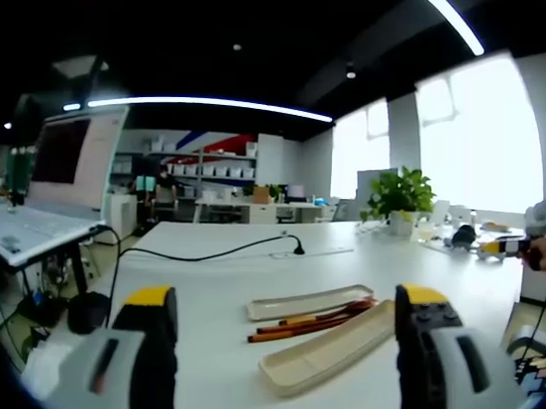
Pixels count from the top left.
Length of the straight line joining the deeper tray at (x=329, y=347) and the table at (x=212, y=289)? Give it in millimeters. 242 millimeters
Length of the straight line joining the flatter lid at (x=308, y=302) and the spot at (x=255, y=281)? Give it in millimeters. 134 millimeters
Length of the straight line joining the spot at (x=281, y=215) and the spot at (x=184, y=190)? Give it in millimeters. 2279 millimeters
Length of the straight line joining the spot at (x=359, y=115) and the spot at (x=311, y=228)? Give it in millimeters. 3227 millimeters
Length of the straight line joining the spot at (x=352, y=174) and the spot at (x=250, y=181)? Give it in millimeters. 2412 millimeters
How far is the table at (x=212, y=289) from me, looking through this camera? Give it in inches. 14.4 inches
